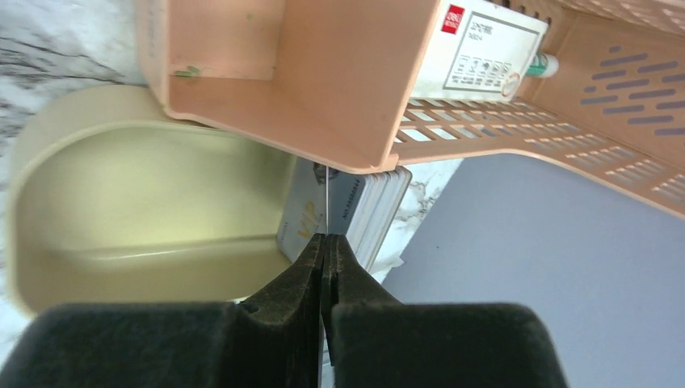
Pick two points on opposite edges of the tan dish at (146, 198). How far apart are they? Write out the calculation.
Physical size ≈ 13.6 cm
Opposite edges: (6, 205), (289, 183)
Size in pixels = √((289 − 6)² + (205 − 183)²) = 284 px
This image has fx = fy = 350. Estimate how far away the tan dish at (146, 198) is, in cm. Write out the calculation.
Depth = focal length × physical size ÷ size in pixels = 350 × 13.6 ÷ 284 = 16.8 cm
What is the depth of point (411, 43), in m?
0.107
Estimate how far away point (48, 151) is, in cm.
10.5
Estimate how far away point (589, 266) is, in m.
0.310
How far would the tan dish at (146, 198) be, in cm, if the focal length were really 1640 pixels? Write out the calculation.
Depth = focal length × physical size ÷ size in pixels = 1640 × 13.6 ÷ 284 = 78.5 cm
